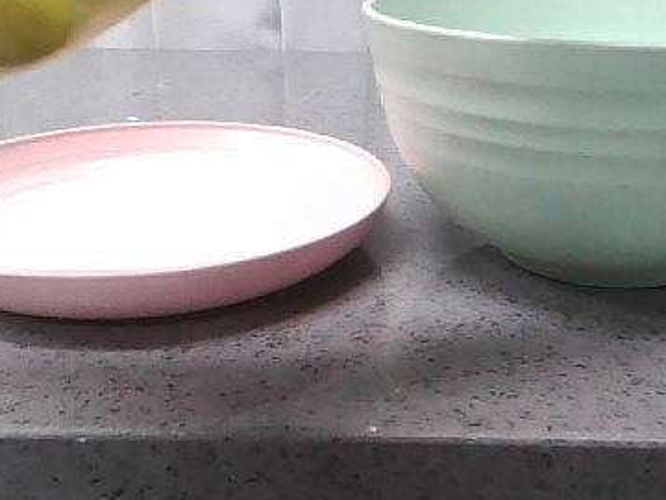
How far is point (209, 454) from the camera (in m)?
0.253
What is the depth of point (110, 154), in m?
0.450
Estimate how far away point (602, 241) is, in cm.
29.4
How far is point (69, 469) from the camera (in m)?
0.258
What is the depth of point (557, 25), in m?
0.435
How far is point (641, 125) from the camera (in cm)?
26.3
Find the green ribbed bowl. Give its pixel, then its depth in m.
(594, 130), 0.267 m
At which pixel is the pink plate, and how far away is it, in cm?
(12, 223), 40.0 cm
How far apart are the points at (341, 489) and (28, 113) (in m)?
0.574
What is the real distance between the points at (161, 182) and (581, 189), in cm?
24.1
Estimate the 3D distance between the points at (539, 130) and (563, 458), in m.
0.098
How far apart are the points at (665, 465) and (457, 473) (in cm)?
5.8
